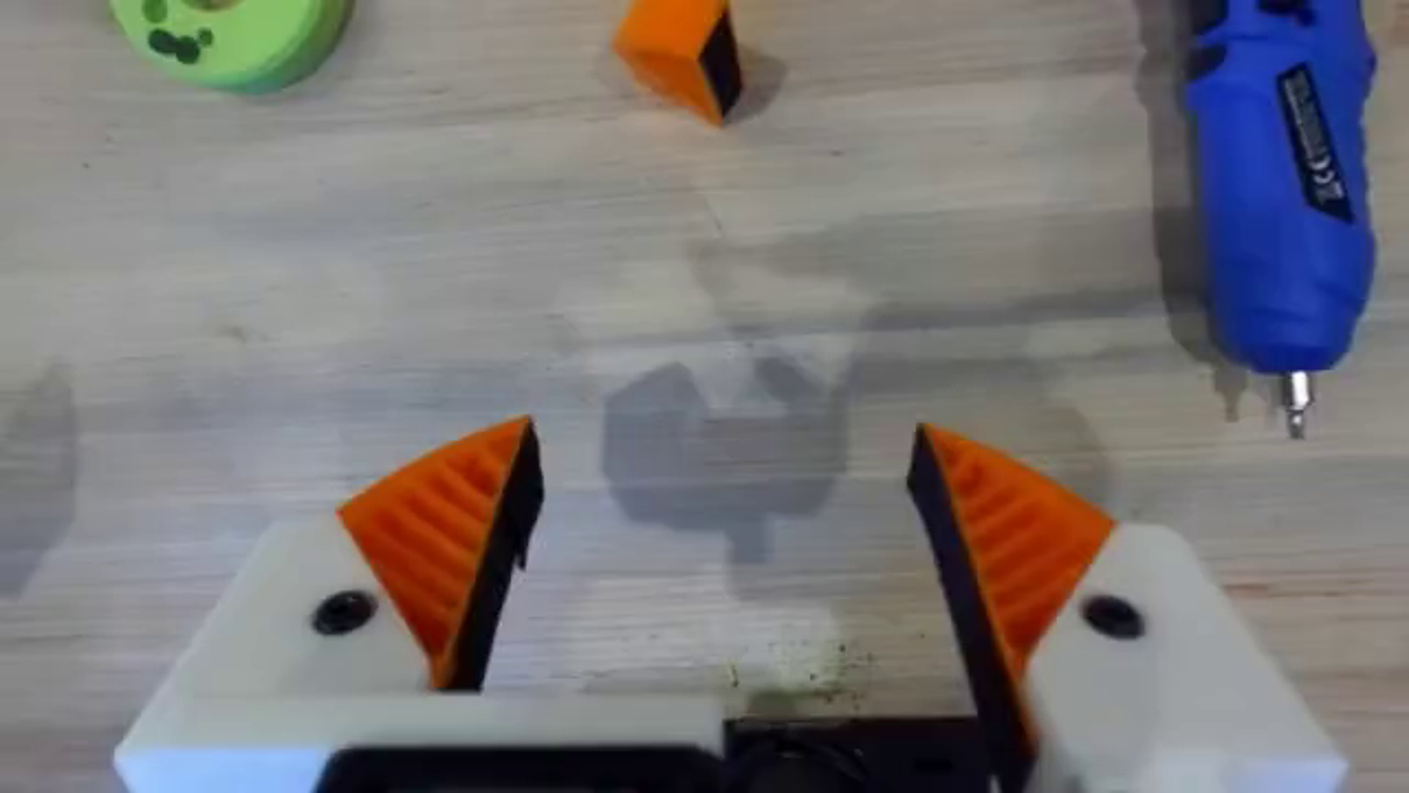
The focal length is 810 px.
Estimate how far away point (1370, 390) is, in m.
0.293
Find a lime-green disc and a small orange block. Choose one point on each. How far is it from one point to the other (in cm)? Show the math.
Lime-green disc: at (236, 45), depth ≈ 29.7 cm
Small orange block: at (676, 47), depth ≈ 22.1 cm
Gap across the image ≈ 16.9 cm
Depth gap = 29.7 - 22.1 = 7.6 cm
Distance = √(gap across the image² + depth gap²) = √(16.9² + 7.6²) = 18.5 cm
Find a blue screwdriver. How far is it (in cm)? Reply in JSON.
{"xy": [1284, 53], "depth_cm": 24.6}
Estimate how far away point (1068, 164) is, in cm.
29.3
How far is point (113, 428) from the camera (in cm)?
34.2
